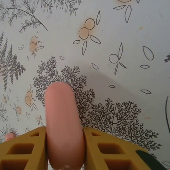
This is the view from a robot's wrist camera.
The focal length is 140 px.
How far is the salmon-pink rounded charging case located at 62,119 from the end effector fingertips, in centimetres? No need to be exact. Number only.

2

